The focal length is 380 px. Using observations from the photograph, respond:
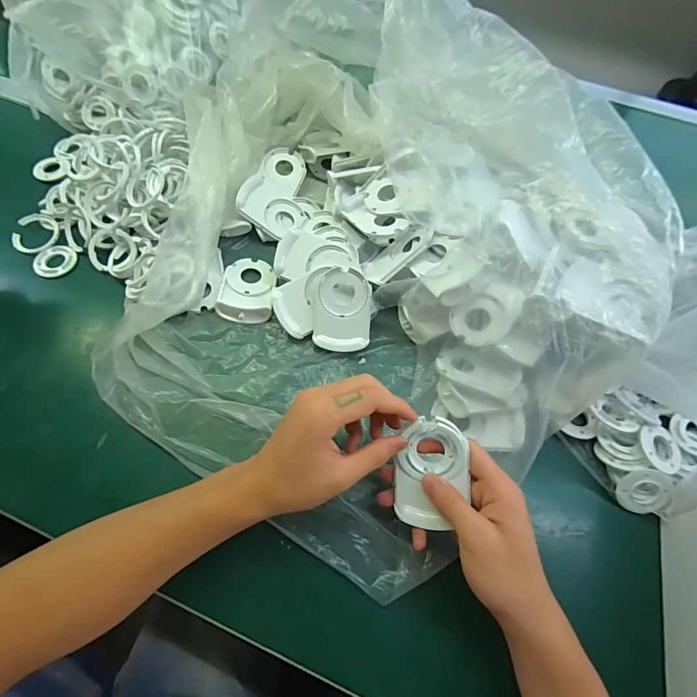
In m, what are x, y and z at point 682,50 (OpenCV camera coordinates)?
(1.328, -1.186, 1.524)

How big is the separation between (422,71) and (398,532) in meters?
0.47

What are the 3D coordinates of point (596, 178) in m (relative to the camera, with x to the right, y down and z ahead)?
(0.243, -0.167, 0.376)

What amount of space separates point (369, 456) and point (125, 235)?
1.229 feet

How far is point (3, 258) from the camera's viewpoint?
50.2cm

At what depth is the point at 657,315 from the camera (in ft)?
1.04

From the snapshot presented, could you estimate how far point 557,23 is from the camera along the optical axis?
1707mm

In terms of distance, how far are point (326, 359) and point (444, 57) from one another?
355 millimetres

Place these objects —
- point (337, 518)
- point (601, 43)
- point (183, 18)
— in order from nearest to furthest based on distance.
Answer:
point (337, 518) < point (183, 18) < point (601, 43)

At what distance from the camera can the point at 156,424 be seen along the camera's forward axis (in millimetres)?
354

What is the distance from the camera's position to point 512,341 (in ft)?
1.22

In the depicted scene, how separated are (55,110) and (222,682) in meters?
0.76

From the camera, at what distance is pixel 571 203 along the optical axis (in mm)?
359

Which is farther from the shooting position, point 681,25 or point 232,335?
point 681,25

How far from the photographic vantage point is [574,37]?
5.635ft

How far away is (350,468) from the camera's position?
271 mm

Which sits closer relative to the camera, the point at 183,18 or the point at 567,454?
the point at 567,454

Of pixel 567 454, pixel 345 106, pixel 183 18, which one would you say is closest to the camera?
pixel 567 454

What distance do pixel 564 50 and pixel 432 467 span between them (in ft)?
7.47

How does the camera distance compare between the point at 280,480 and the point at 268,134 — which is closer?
the point at 280,480

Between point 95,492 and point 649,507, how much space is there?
1.599 ft

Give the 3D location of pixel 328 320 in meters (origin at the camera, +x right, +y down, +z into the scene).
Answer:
(-0.021, -0.029, 0.399)

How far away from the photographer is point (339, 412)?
26.3 cm
